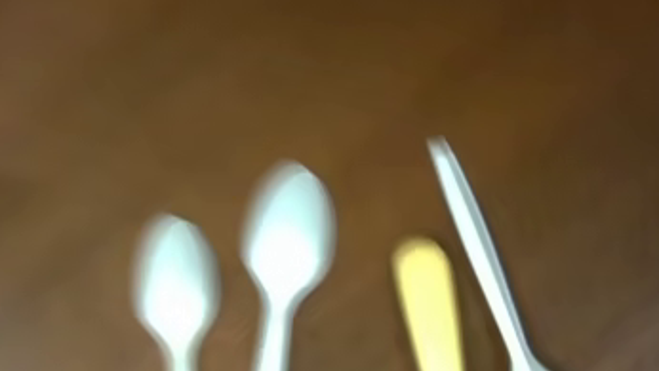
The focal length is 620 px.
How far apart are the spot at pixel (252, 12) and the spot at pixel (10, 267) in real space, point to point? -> 6.9 in
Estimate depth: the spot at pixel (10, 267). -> 11.5 in
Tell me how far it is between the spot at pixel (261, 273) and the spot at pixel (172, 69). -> 4.4 in
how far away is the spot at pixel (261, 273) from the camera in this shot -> 10.8 in
